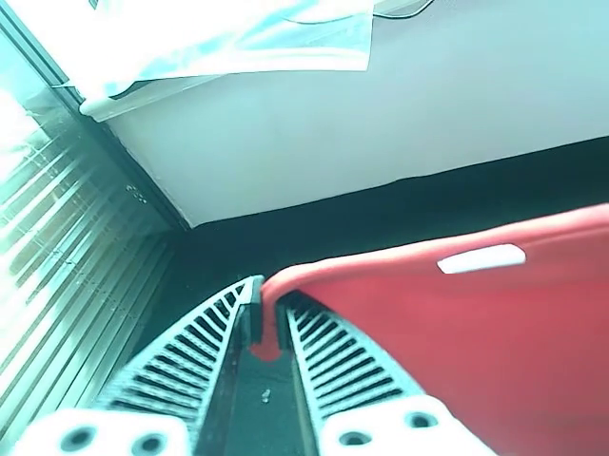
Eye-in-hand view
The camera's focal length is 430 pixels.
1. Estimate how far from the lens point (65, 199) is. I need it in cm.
Approximately 60.1 cm.
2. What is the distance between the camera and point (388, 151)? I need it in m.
Approximately 0.619 m.
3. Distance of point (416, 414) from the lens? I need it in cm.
Approximately 7.8 cm.
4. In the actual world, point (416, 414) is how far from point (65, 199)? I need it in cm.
Approximately 62.6 cm.
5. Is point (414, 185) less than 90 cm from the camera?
Yes.
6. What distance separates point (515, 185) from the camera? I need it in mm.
Approximately 565 mm.
